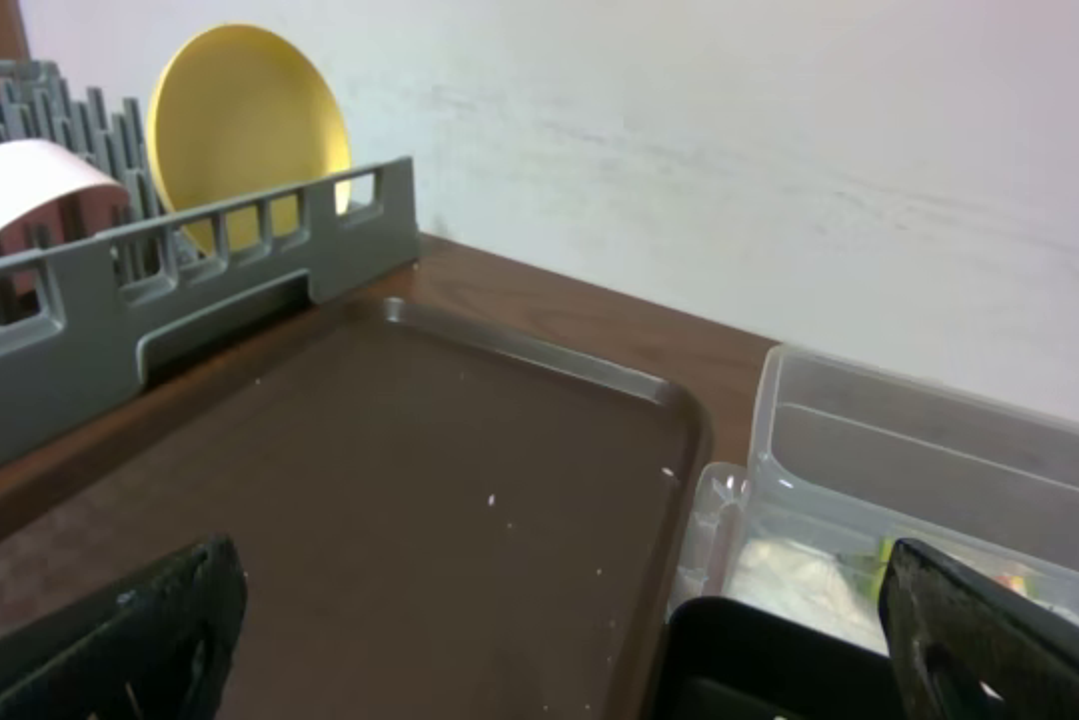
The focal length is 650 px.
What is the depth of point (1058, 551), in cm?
34.7
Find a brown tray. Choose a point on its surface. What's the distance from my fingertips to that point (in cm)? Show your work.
Where the fingertips would meet: at (552, 595), depth: about 9.5 cm
Brown tray: at (442, 473), depth: about 37.5 cm
Forward = object depth - fingertip depth = 37.5 - 9.5 = 28.0 cm
Right of the fingertips: about -6.4 cm
Down from the fingertips: about 3.2 cm
Distance = sqrt(forward^2 + right^2 + down^2) = sqrt(28.0^2 + (-6.4)^2 + 3.2^2) = 28.9 cm
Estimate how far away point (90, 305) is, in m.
0.354
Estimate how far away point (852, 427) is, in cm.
35.6
